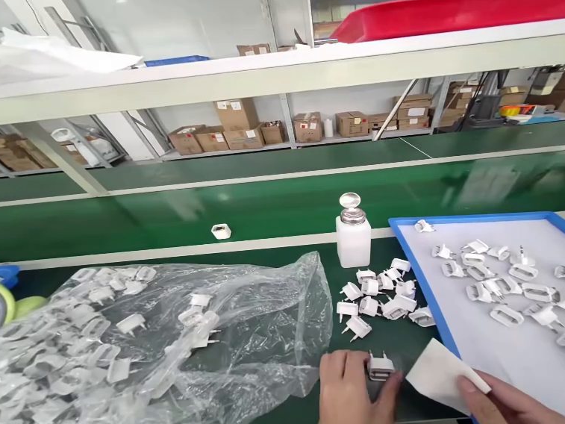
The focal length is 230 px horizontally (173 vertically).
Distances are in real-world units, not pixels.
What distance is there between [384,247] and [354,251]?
25.6cm

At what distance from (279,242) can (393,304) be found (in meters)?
0.277

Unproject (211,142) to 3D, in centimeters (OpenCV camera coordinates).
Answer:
(-92.1, -121.8, 318.5)

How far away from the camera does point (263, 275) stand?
0.413 m

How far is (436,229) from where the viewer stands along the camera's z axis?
0.489 meters

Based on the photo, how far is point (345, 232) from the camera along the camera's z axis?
39.2 cm

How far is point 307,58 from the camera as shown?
299 millimetres

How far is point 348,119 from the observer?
3.010 m

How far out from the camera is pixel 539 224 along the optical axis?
43.7 cm

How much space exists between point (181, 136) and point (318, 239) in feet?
11.268

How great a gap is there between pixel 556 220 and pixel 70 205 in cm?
134.7

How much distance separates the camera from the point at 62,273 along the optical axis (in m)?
0.747

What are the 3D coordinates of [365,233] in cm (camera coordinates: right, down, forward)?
(14.1, 4.9, 38.4)

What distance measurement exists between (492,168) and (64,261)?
2.145 meters

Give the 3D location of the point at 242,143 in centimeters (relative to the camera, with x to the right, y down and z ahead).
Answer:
(-51.2, -120.0, 314.4)

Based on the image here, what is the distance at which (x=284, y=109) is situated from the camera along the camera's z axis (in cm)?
294.4

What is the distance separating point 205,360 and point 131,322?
164mm

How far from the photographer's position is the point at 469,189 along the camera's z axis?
167.4cm
